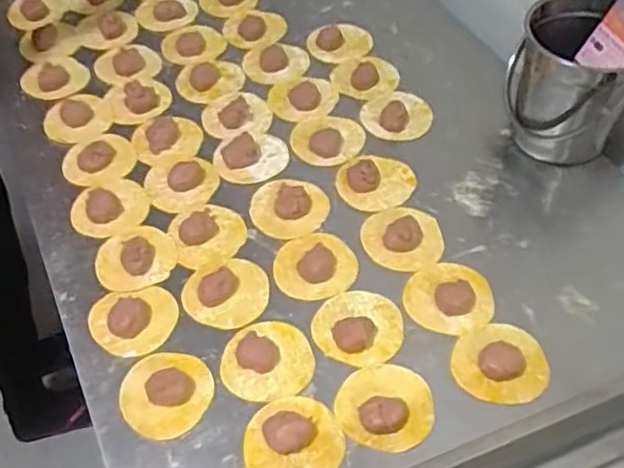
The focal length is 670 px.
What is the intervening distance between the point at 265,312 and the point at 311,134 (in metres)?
0.250

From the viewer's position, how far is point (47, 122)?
2.598 feet

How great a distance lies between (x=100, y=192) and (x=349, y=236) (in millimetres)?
272

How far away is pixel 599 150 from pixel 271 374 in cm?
43.3

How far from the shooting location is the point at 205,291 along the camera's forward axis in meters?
0.625

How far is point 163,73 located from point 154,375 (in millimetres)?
440

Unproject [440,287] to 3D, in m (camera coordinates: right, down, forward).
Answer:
(0.122, 0.054, 0.645)

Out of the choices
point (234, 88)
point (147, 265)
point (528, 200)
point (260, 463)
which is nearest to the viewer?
point (260, 463)

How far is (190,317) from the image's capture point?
0.625 meters

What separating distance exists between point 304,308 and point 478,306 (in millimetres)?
161

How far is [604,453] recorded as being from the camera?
20.92 inches

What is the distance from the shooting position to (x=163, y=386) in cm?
55.4

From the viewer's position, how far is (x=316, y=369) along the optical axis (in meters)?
0.589

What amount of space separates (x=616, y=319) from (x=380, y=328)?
0.224 metres

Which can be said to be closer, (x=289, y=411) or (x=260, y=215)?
(x=289, y=411)

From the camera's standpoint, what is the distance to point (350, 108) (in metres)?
0.815

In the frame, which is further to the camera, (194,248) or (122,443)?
(194,248)

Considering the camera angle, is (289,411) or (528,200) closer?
(289,411)

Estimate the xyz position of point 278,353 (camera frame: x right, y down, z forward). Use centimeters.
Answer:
(-3.1, 11.1, 60.1)

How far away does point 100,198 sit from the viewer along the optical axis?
0.716 m

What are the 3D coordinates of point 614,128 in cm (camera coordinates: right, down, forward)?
(32.0, -10.8, 74.6)

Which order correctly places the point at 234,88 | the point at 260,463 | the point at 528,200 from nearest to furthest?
the point at 260,463
the point at 528,200
the point at 234,88

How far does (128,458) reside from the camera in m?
0.537
